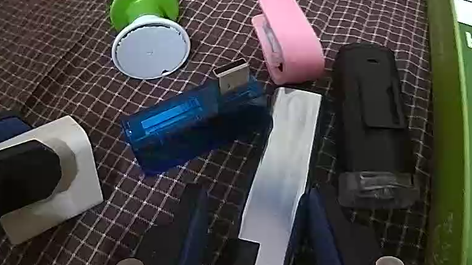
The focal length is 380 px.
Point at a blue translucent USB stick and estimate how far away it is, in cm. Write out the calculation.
Pixel: (224, 111)
Edges: (130, 145), (263, 91)
Size in the image = √((263 - 130)² + (145 - 91)²) = 144 px
Physical size ≈ 5.2 cm
Depth = focal length · physical size / size in the image = 380 · 5.2 / 144 = 13.7 cm
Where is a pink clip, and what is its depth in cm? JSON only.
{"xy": [289, 41], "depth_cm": 14.9}
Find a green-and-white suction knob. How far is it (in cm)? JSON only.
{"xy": [150, 47], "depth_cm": 15.3}
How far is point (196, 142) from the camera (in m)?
0.14
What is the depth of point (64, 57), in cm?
17.4
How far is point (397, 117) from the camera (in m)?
0.13
